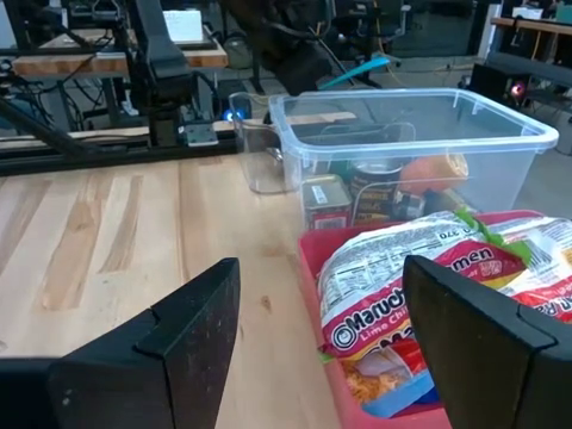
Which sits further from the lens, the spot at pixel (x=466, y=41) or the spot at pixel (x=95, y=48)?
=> The spot at pixel (x=466, y=41)
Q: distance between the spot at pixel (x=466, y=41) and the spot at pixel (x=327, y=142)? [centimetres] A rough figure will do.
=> 548cm
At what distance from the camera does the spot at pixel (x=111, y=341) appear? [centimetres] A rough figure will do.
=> 6cm
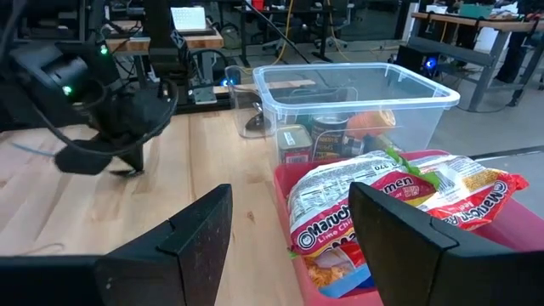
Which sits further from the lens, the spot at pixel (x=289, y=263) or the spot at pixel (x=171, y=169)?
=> The spot at pixel (x=171, y=169)
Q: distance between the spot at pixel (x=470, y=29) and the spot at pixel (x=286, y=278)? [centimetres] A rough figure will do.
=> 371cm
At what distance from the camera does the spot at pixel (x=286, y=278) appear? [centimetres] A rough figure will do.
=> 30cm
